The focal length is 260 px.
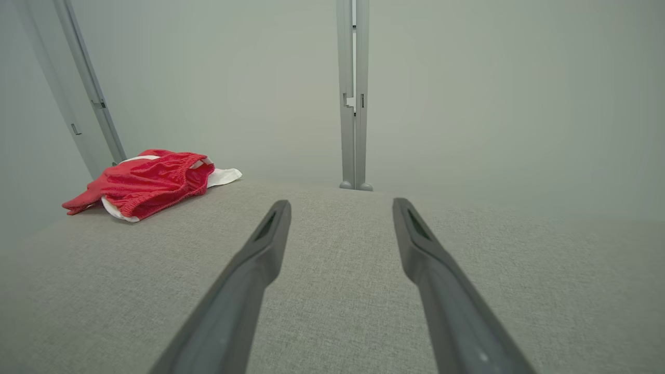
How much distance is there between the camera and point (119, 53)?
878 mm

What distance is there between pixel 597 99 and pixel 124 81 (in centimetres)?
141.6

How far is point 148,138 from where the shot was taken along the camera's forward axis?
1.011m

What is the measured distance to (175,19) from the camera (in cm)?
75.8

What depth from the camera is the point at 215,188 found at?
1.676 ft

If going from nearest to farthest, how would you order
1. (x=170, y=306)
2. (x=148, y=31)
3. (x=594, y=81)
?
1. (x=170, y=306)
2. (x=594, y=81)
3. (x=148, y=31)

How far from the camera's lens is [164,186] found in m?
0.443

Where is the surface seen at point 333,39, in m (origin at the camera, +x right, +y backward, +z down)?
(0.005, -0.649, -0.379)

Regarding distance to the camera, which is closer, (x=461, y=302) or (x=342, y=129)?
(x=461, y=302)

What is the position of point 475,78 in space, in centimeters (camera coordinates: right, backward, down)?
(33.3, -58.7, -25.4)

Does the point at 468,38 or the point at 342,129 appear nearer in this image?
the point at 468,38

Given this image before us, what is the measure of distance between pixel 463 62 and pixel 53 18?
131.5 centimetres

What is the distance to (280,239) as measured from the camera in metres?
0.092

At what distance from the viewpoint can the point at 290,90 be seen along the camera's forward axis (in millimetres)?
743

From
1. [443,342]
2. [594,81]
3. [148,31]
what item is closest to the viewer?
[443,342]

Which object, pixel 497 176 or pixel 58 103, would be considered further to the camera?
pixel 58 103

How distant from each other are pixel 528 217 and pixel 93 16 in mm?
1379

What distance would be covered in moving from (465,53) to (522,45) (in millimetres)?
113

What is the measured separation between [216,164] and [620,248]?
1.032 meters

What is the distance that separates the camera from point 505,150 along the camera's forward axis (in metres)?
0.630

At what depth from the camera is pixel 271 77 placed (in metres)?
0.744

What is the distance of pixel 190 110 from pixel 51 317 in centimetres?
77.7

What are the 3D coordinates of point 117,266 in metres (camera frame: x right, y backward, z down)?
(-0.266, -0.311, 0.099)
